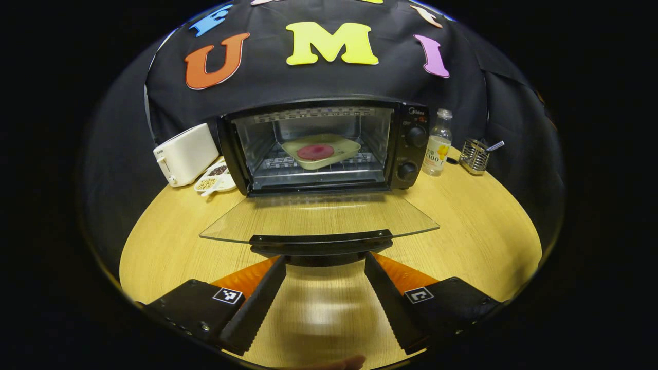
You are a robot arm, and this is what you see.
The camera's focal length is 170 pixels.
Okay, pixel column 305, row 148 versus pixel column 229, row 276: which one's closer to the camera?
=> Pixel column 229, row 276
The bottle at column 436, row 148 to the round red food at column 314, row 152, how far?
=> About 0.270 m
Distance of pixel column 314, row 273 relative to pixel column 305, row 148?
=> About 0.272 m
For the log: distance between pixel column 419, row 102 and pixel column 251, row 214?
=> About 0.703 m
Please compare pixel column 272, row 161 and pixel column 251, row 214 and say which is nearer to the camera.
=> Pixel column 251, row 214
